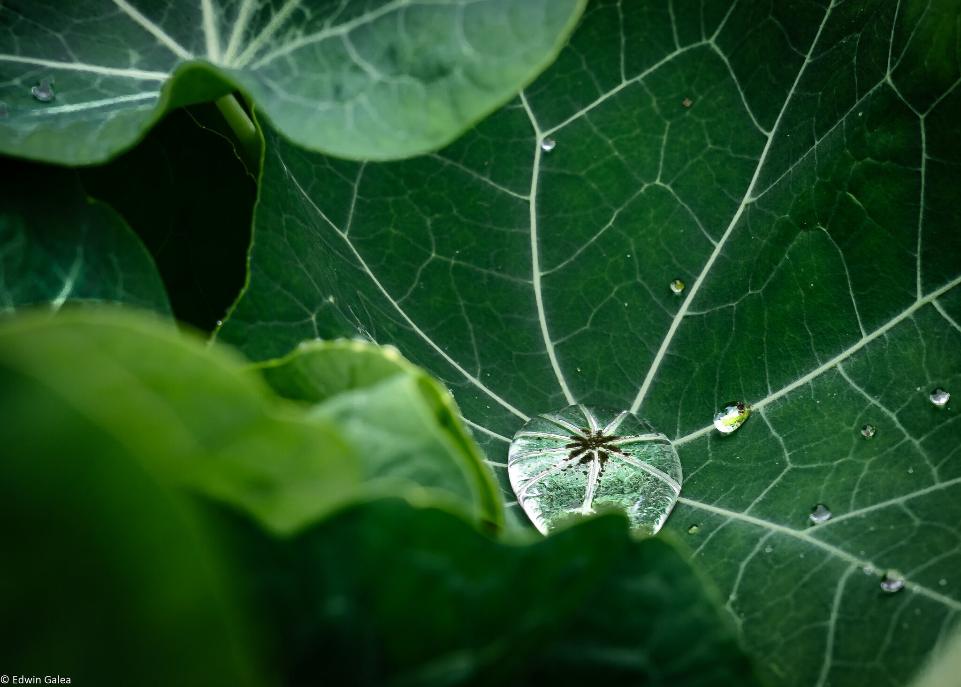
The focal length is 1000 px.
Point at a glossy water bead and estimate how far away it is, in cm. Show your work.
Pixel: (594, 467)
Opposite edges: (507, 459), (681, 476)
Size in the image = √((681 − 507)² + (476 − 459)²) = 175 px
True size ≈ 1.6 cm
Depth = focal length × true size ÷ size in the image = 1000 × 1.6 ÷ 175 = 9.1 cm
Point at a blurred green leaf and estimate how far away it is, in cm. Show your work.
Pixel: (390, 419)
Opposite edges: (296, 349), (502, 507)
Size in the image = √((502 − 296)² + (507 − 349)²) = 260 px
True size ≈ 1.4 cm
Depth = focal length × true size ÷ size in the image = 1000 × 1.4 ÷ 260 = 5.4 cm
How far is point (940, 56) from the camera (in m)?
0.082
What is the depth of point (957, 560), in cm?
7.6
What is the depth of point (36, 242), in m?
0.070
